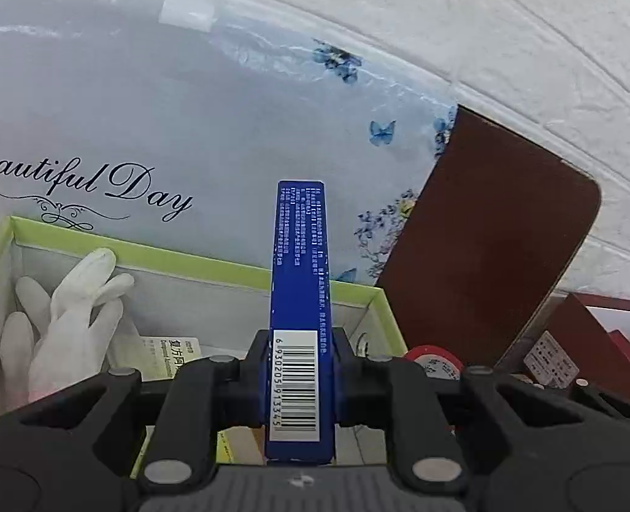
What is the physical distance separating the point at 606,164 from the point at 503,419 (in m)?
0.418

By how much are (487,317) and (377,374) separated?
356 millimetres

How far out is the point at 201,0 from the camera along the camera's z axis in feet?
0.724

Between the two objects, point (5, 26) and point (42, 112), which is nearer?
point (5, 26)

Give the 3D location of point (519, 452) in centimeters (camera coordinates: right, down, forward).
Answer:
(3.3, 3.2, 6.3)

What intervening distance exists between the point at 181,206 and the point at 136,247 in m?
0.041

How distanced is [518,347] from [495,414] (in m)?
0.479

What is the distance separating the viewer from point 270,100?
25.6 cm

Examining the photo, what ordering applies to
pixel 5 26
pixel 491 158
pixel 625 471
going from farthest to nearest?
pixel 491 158
pixel 5 26
pixel 625 471

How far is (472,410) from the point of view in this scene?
0.089 m

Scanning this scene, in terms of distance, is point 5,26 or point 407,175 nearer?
point 5,26

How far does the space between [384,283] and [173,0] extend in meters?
0.259

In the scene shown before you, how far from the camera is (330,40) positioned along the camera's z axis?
0.853 ft

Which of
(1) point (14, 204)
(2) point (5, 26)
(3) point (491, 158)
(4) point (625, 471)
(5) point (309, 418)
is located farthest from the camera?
(3) point (491, 158)

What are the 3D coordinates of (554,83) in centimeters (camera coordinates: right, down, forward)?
(19.8, -13.8, 31.7)

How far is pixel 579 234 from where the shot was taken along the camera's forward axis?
395 mm

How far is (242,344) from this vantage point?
355 mm

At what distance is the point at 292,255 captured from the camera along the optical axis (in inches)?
5.85

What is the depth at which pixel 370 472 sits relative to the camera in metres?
0.063

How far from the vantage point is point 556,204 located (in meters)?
0.364

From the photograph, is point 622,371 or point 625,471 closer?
point 625,471

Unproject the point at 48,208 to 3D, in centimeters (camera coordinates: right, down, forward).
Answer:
(-17.4, -2.9, 26.1)

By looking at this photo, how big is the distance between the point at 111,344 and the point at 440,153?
0.263m
